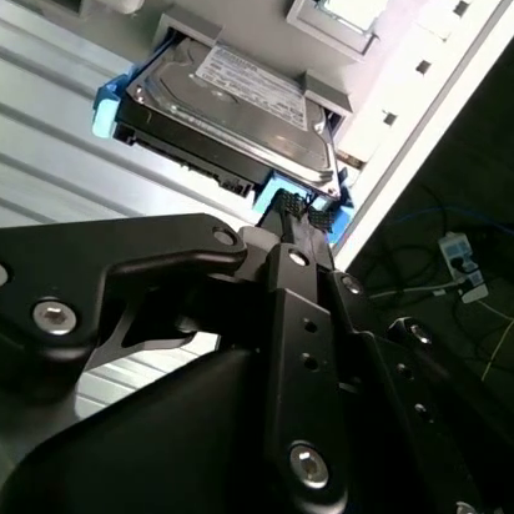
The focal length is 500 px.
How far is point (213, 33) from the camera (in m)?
0.296
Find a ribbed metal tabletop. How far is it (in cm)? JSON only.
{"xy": [4, 151], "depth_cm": 37.4}
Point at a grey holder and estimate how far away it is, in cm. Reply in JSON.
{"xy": [241, 6], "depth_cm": 30.6}
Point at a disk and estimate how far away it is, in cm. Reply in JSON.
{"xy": [241, 89], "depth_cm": 24.9}
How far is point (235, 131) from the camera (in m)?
0.205
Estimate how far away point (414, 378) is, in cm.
9.4
